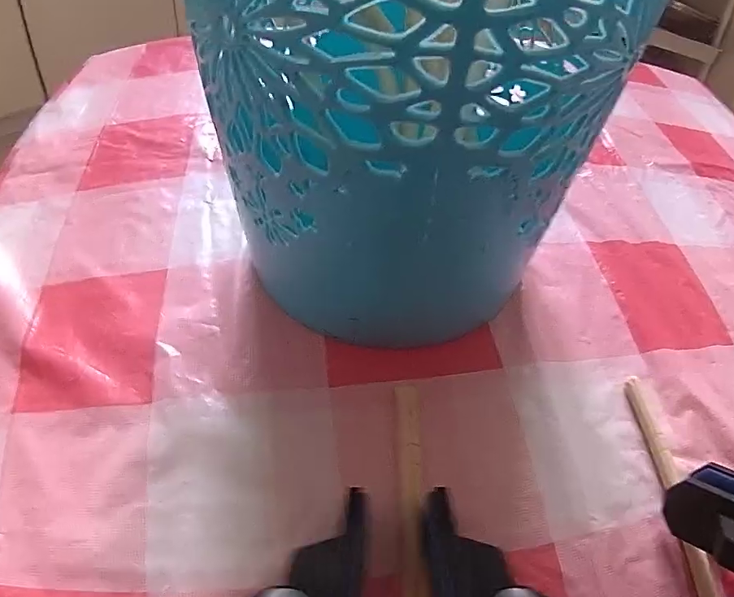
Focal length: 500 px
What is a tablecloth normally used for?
covering and protecting a table

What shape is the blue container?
It is round and tapers toward the bottom.

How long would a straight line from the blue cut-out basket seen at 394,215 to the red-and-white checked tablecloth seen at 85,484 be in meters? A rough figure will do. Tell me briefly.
They're about 0.11 m apart.

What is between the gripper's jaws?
a thin wooden stick

